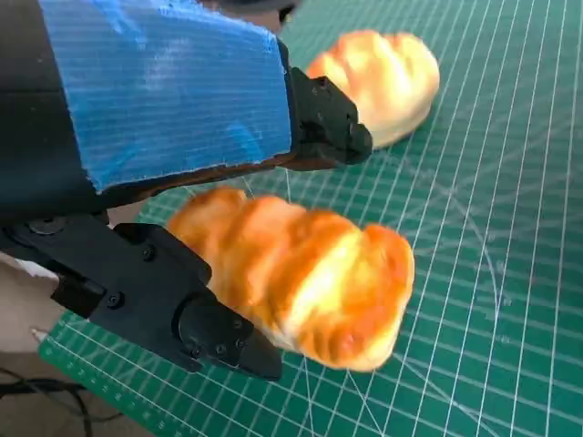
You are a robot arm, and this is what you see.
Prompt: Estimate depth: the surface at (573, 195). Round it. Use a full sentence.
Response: Relative to the camera, the surface at (573, 195) sits at a depth of 16 cm.

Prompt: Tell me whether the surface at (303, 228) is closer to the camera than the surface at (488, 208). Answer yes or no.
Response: yes

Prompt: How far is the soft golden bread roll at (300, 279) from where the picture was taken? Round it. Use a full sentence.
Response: From where the picture was taken, the soft golden bread roll at (300, 279) is about 13 cm away.

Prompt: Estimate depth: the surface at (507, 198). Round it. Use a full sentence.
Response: The surface at (507, 198) sits 17 cm from the camera.

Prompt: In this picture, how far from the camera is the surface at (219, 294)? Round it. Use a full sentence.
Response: Along the camera's viewing axis, the surface at (219, 294) is 14 cm out.

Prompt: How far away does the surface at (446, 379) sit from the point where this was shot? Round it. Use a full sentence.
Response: The distance from the camera to the surface at (446, 379) comes out to 13 cm.

